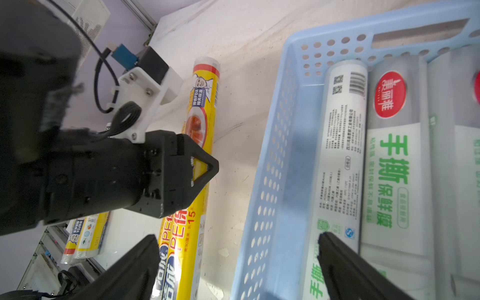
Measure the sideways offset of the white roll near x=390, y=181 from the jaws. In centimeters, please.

From here, 14.0 cm to the right.

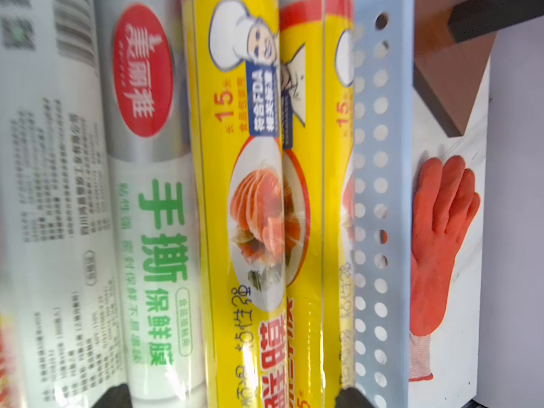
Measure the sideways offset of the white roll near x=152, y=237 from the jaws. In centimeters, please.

From here, 3.9 cm to the left.

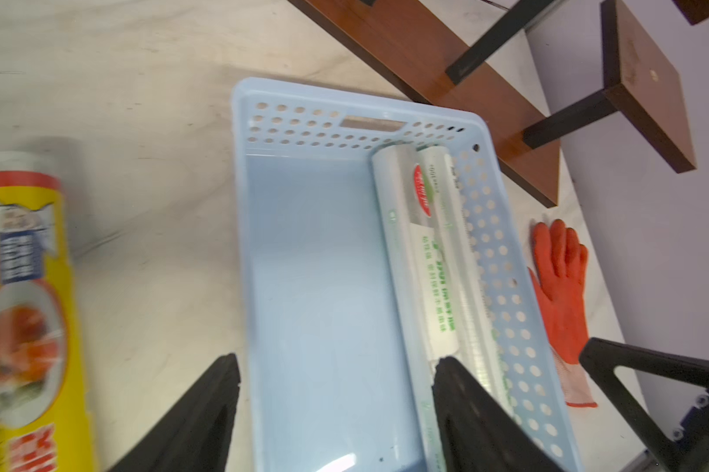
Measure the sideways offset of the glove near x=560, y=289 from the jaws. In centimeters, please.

From here, 30.4 cm to the right.

